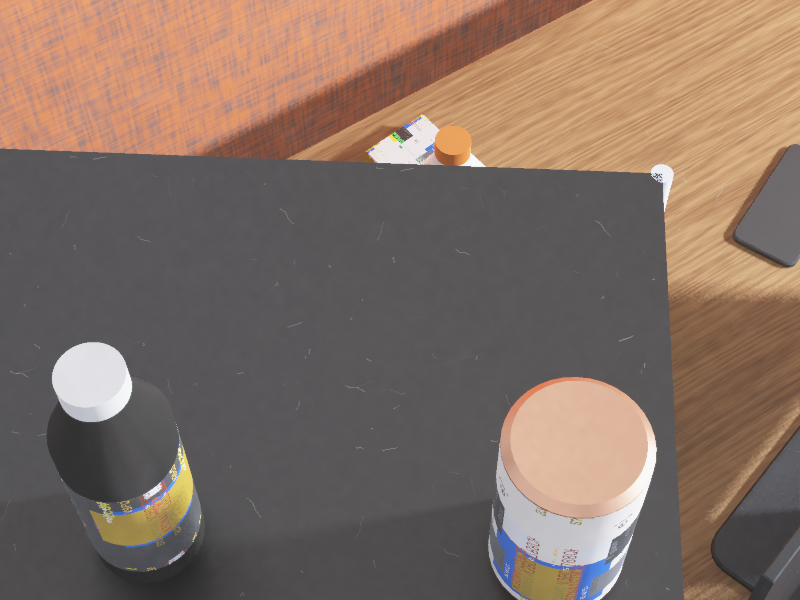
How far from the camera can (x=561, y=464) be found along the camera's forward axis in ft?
2.028

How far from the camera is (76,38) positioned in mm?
1537

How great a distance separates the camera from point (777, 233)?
152.3 cm

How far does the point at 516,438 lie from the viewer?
0.625m

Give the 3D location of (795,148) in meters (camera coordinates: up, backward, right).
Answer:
(0.162, -1.580, 0.422)

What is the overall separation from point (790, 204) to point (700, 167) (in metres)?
0.103

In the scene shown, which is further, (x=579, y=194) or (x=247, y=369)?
(x=579, y=194)

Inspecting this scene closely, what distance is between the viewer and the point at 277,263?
0.817m

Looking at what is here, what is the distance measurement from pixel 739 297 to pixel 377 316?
780 mm

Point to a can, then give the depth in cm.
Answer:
(568, 489), 61.2 cm

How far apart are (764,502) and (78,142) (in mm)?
839

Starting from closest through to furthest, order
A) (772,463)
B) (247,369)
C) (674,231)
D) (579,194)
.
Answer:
(247,369), (579,194), (772,463), (674,231)

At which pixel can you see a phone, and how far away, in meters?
(775, 214), 1.536 meters

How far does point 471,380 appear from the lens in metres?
0.778

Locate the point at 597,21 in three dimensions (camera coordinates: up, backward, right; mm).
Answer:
(317, -1687, 225)

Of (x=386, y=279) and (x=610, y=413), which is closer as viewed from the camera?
(x=610, y=413)

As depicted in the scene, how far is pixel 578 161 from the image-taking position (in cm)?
158.4

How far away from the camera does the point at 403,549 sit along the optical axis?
72.9 centimetres

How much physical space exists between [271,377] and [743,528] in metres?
0.708
